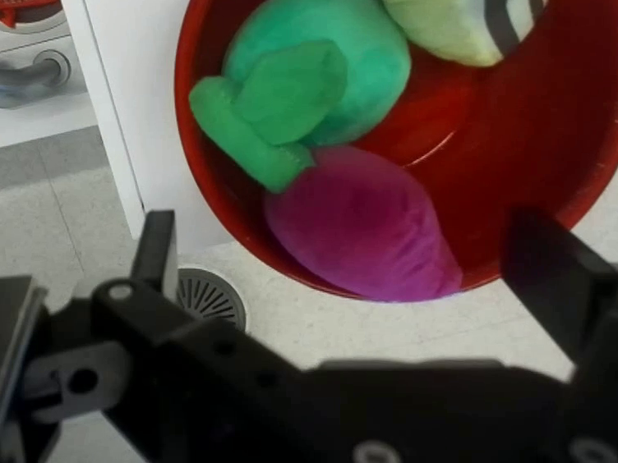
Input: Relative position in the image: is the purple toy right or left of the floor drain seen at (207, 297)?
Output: Right.
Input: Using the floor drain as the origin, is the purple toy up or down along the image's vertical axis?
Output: Up.
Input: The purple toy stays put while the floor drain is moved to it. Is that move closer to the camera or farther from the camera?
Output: Closer.
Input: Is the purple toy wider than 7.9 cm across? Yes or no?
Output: No.
